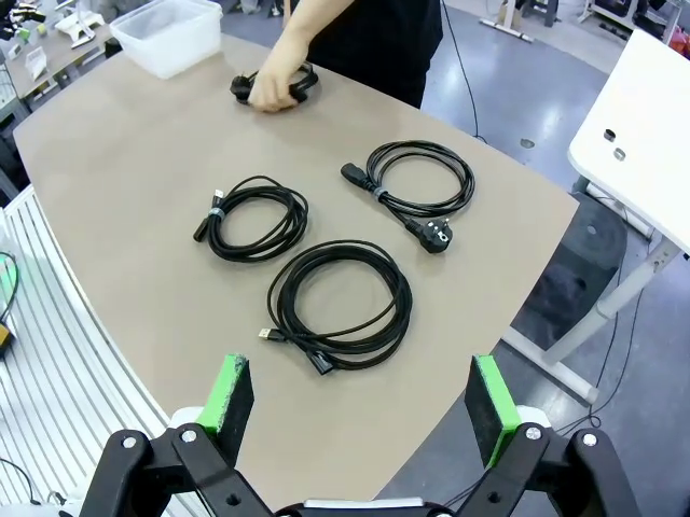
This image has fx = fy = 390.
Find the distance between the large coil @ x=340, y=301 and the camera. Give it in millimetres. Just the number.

454

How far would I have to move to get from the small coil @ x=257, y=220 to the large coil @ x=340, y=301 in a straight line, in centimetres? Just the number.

16.8

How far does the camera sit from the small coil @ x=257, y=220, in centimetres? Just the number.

52.0

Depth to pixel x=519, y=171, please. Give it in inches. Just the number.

21.9

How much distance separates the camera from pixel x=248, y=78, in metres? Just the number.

0.661

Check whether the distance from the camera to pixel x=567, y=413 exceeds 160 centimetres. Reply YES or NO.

NO

